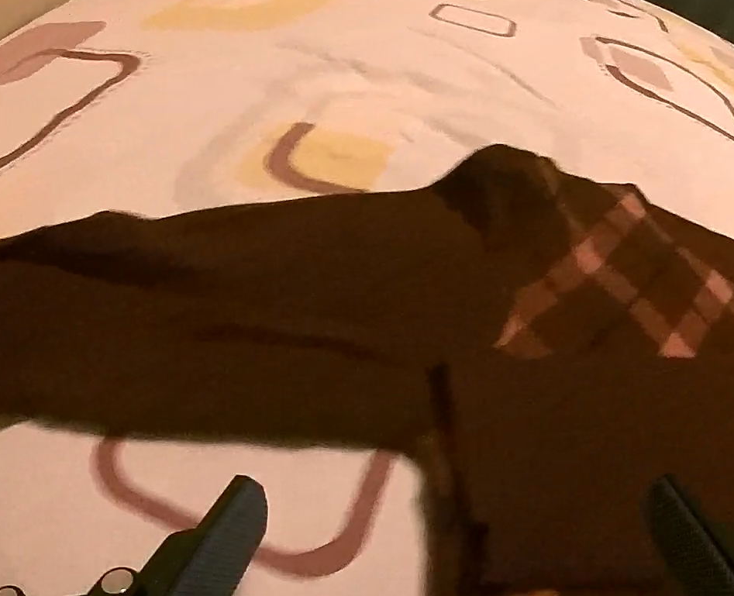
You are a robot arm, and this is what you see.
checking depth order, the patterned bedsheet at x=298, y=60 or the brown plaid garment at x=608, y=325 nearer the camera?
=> The brown plaid garment is nearer.
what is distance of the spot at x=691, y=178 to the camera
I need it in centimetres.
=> The spot at x=691, y=178 sits about 31.0cm away.
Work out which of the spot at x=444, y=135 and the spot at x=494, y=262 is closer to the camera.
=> That's the spot at x=494, y=262.
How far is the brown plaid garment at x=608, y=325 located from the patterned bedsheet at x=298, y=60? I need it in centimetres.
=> Around 32.0cm.
